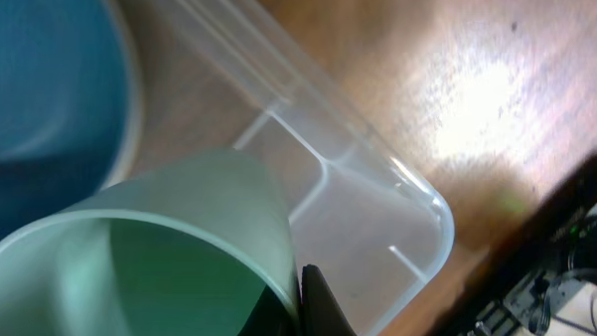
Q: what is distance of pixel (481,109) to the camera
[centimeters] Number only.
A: 29.1
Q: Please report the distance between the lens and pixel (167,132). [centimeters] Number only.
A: 24.1
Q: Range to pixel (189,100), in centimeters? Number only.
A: 23.9
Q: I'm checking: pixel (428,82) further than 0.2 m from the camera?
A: yes
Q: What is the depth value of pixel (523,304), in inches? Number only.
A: 12.7
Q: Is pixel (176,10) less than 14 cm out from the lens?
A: no
